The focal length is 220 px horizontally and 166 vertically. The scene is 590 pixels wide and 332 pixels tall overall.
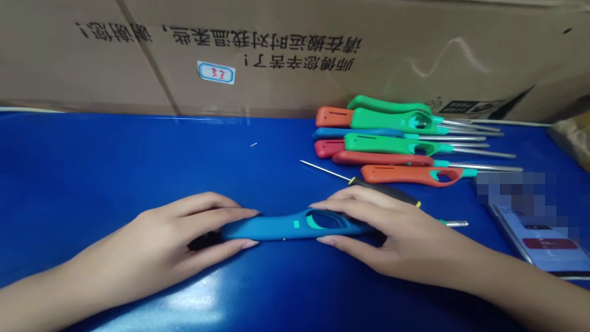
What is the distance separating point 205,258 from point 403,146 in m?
0.292

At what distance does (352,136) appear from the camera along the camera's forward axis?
293mm

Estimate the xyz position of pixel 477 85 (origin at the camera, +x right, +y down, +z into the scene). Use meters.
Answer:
(0.252, -0.142, 0.355)

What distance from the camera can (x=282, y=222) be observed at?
0.202 metres

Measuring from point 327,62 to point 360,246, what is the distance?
10.90 inches

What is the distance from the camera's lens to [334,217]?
0.228 metres

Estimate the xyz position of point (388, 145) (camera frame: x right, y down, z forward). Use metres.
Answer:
(0.119, -0.033, 0.300)

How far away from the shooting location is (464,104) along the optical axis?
1.281 feet

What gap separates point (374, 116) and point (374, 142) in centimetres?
5.7

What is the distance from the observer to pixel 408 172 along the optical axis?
11.35 inches

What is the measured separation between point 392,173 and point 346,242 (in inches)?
5.51

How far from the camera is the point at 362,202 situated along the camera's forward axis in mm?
197

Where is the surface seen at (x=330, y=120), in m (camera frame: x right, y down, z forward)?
(0.049, -0.080, 0.328)

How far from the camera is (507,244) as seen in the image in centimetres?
24.7

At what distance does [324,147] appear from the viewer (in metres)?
0.304

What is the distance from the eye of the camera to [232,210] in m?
0.179
